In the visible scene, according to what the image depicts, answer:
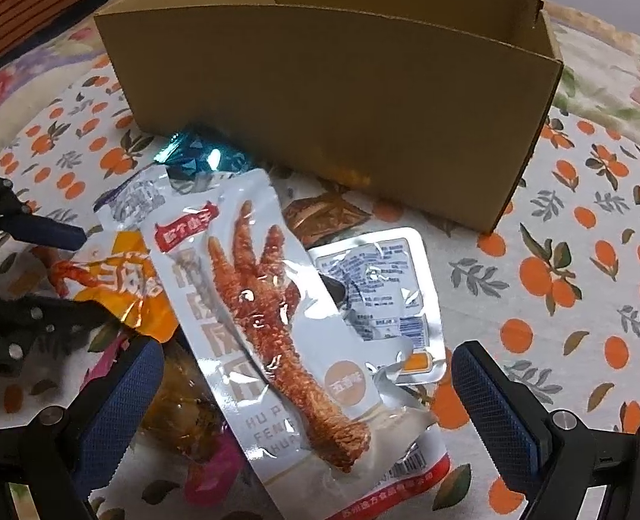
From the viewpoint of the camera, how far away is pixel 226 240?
17.5 cm

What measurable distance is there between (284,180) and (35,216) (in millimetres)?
173

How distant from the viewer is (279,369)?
0.143 m

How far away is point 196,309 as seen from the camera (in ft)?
0.535

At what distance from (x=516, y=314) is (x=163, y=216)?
0.683 ft

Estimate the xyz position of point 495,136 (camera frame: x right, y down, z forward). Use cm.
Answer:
(8.8, -6.0, 16.0)

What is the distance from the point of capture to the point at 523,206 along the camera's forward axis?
23.2 cm

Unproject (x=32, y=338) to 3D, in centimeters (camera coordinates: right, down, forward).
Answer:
(-14.3, 4.2, 13.9)

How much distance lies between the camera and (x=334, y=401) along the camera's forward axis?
137mm

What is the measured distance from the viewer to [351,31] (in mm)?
145

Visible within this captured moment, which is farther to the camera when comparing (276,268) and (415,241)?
(415,241)

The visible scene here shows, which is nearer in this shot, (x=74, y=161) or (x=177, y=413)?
(x=177, y=413)

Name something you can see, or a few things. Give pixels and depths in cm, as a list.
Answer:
- white chicken-foot pack [281,318]: 15.7 cm
- box [330,94]: 18.3 cm
- orange pack [126,283]: 17.7 cm

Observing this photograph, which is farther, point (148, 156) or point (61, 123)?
point (61, 123)

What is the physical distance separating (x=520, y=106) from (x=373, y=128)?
0.268 ft

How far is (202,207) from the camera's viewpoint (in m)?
0.187

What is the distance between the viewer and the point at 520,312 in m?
0.189

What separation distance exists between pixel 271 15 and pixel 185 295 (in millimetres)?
146
